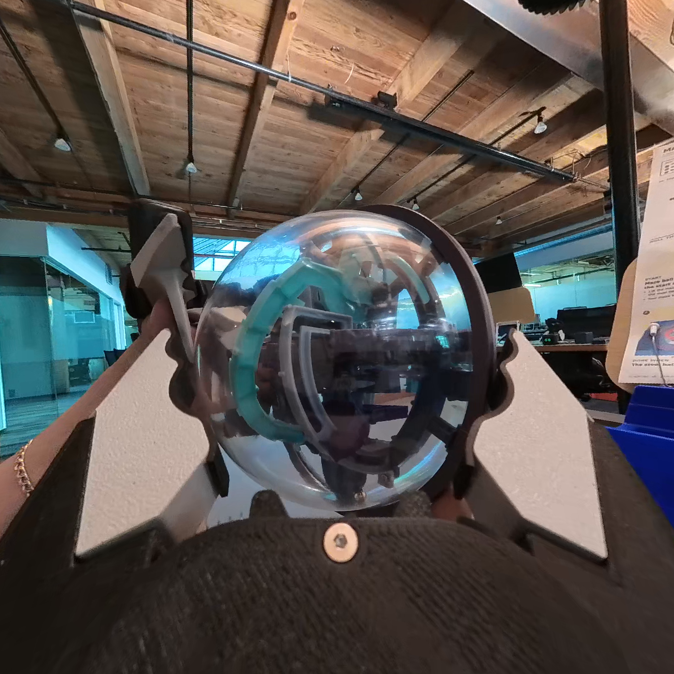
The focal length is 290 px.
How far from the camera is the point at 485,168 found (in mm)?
4671

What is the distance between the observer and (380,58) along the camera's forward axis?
2.72 metres

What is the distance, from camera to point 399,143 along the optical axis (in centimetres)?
393.4

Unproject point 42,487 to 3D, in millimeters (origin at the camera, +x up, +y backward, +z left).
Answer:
(-32, -62, 62)

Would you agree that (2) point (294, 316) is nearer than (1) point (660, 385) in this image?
Yes

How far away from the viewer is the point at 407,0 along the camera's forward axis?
7.421 ft

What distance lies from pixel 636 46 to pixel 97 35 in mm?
3948

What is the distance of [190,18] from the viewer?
7.332 feet

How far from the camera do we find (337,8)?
2.29 metres

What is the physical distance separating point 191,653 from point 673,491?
0.31m

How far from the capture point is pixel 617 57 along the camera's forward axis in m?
0.71

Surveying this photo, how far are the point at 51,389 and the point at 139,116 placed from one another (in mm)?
3969

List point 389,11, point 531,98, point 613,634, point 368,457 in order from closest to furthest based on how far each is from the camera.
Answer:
1. point 613,634
2. point 368,457
3. point 389,11
4. point 531,98

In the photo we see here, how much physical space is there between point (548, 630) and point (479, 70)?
164.62 inches

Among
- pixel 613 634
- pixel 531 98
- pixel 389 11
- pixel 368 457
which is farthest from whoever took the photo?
pixel 531 98

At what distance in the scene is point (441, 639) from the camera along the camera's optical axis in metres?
0.04

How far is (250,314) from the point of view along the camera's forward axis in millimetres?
122

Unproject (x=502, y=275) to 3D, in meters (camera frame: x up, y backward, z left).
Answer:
(0.400, -1.899, -1.089)

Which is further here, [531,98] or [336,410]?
[531,98]

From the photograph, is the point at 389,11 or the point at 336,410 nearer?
the point at 336,410

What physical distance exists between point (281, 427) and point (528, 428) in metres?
0.08

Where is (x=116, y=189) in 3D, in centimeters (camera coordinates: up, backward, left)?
(221.9, -446.0, 333.1)

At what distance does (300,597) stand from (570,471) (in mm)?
62
